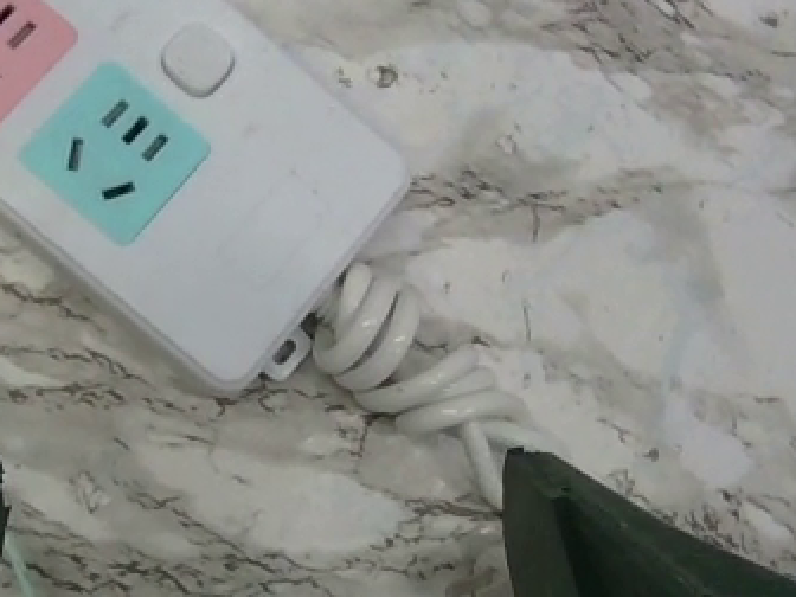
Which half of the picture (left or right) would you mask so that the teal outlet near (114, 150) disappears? left
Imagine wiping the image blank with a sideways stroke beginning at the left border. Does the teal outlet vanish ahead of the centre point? yes
